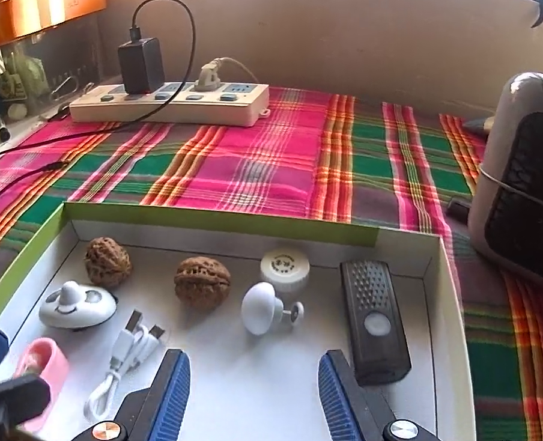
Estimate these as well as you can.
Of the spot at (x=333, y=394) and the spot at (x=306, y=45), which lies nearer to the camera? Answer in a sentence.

Comparing how far the spot at (x=333, y=394) and the spot at (x=306, y=45) are from the camera, the nearer is the spot at (x=333, y=394).

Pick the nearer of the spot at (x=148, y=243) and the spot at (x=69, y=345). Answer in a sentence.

Checking the spot at (x=148, y=243) against the spot at (x=69, y=345), the one with less depth is the spot at (x=69, y=345).

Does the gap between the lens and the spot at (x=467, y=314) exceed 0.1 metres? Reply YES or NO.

YES

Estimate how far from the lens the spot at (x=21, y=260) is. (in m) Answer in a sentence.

The distance from the camera to the spot at (x=21, y=260) is 0.183 metres.

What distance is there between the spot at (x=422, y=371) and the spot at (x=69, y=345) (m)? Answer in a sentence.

The estimated distance from the spot at (x=69, y=345) to the spot at (x=422, y=371) is 0.189 metres.

